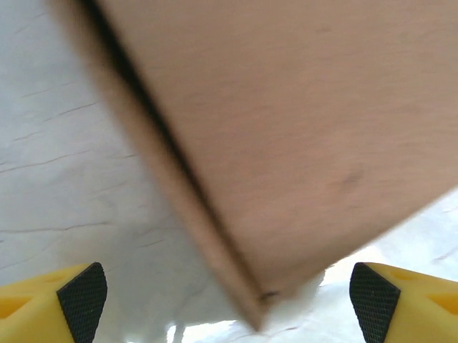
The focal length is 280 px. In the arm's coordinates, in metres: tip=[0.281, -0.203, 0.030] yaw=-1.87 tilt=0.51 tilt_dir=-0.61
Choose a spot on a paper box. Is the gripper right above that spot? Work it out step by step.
Paper box: at (286, 128)
Going straight down, the gripper lands at: (220, 265)
Offset right in the image ~ 0.027 m
Offset up in the image ~ 0.053 m
Image right, in the arm's axes = (cos(yaw), sin(yaw)) = (cos(-1.87), sin(-1.87)) = (-0.295, -0.956)
Image up, in the arm's axes = (-sin(yaw), cos(yaw)) = (0.956, -0.295)
Move = offset right * image right + offset up * image up = 0.027 * (-0.295, -0.956) + 0.053 * (0.956, -0.295) = (0.043, -0.041) m
Target = tip + move = (0.281, -0.203) + (0.043, -0.041) = (0.324, -0.244) m
Length of the move = sqrt(0.043**2 + (-0.041)**2) = 0.059 m
Lined up (within 0.02 m)? 0.059 >= 0.02, so no
